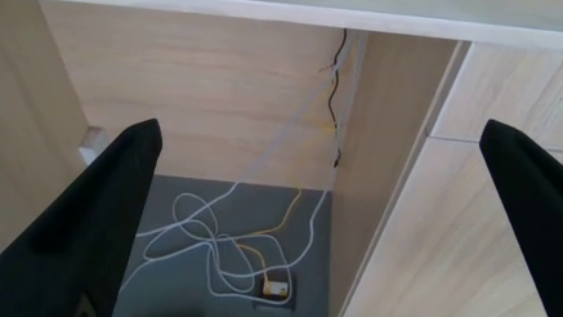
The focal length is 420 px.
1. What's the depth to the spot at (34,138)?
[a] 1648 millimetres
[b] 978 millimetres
b
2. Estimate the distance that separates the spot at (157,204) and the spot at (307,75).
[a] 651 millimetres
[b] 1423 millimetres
a
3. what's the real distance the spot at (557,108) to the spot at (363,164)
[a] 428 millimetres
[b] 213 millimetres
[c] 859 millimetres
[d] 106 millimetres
a
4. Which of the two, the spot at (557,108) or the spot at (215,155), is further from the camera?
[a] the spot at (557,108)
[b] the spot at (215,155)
b
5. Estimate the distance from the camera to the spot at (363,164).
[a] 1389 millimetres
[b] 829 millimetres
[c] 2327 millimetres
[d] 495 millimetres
b
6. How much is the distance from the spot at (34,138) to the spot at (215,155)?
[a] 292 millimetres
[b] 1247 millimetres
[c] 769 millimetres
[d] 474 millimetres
d
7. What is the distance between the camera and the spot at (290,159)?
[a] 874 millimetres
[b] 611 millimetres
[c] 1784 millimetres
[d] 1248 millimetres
d
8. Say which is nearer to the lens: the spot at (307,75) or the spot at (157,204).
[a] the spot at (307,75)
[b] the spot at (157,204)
a
